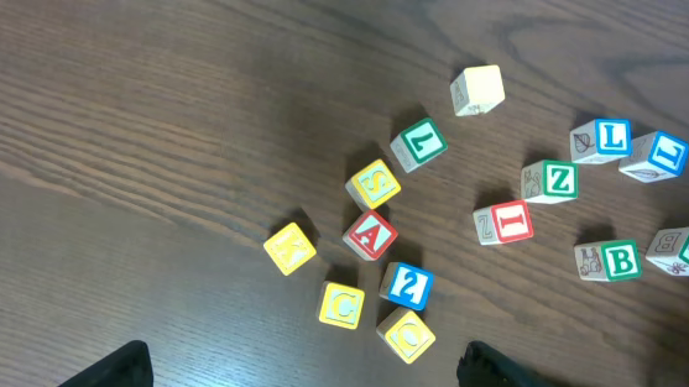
Nudge the yellow cube seen at 290,247 a little leftward in the picture: are the block seen at 476,87 and the yellow cube seen at 290,247 then closer together or further apart? Further apart.
Sweeping a sheet leftward across the whole view, which ends up covered last: the yellow cube seen at 290,247 or the block seen at 476,87? The yellow cube.
